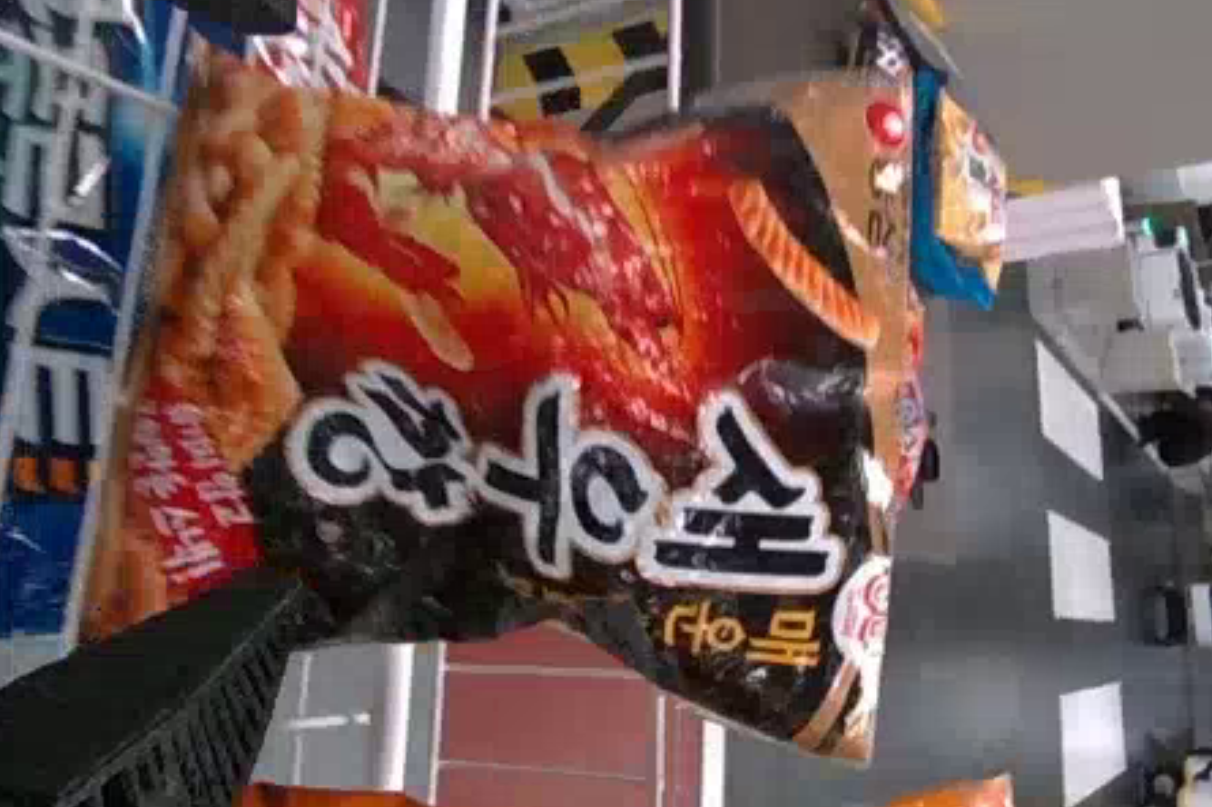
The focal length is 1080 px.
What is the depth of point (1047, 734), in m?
4.910
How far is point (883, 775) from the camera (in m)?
3.245
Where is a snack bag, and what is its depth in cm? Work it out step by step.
Position in the image: (497, 374)
Edge pixels: (158, 300), (899, 425)
Size in the image = sqrt((899 - 158)^2 + (425 - 300)^2) = 751 px
Physical size ≈ 17.5 cm
Distance = focal length * physical size / size in the image = 1080 * 17.5 / 751 = 25.2 cm
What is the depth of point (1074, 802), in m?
5.183
